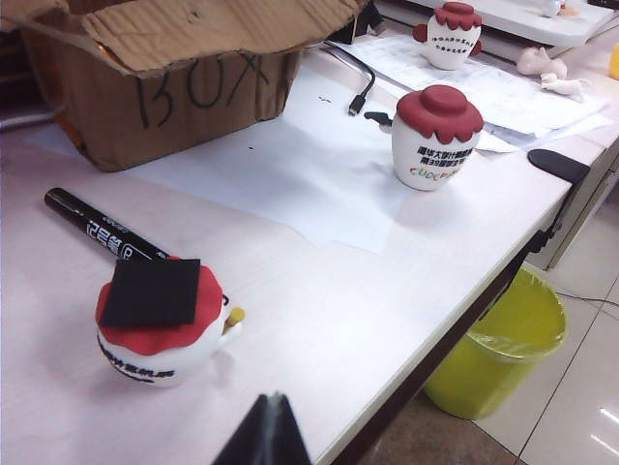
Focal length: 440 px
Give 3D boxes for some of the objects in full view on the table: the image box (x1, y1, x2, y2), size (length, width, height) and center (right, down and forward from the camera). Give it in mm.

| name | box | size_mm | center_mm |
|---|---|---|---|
| red and white figurine | [96, 265, 245, 388] | [58, 33, 51] | [-58, 52, 198] |

